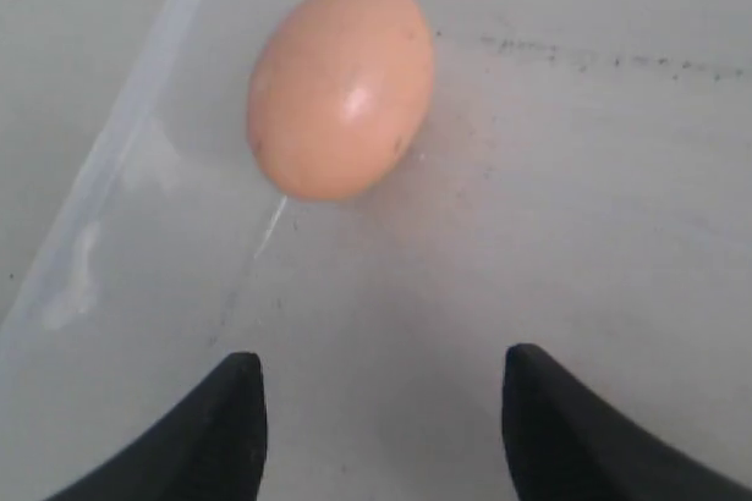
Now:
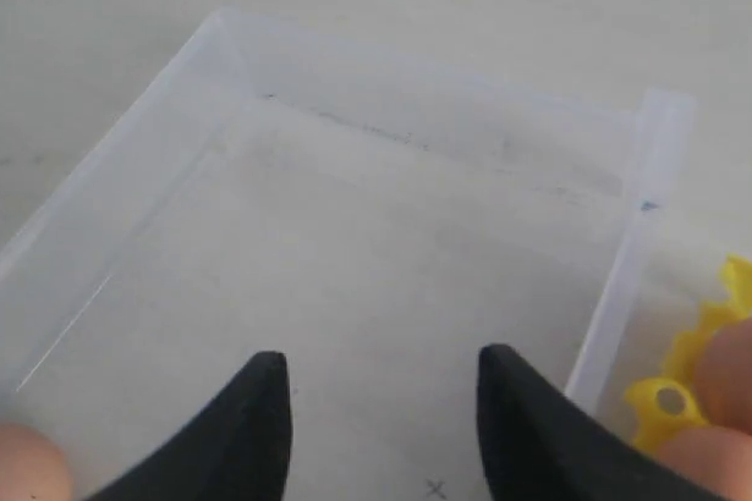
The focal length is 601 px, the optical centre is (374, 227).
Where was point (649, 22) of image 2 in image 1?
out of view
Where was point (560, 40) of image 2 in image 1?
out of view
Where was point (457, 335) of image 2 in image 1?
out of view
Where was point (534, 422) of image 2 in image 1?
on the gripper
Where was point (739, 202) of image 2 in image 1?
out of view
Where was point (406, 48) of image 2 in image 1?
out of view
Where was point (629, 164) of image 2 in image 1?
out of view
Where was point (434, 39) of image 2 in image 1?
out of view
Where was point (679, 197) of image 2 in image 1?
out of view
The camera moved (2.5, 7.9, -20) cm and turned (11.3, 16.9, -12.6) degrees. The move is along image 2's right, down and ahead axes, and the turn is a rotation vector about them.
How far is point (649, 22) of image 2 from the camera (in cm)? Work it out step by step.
In image 1: out of view, so can't triangulate
Estimated depth ≈ 37.5 cm
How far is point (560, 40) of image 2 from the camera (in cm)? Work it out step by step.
In image 1: out of view, so can't triangulate
Estimated depth ≈ 37.5 cm
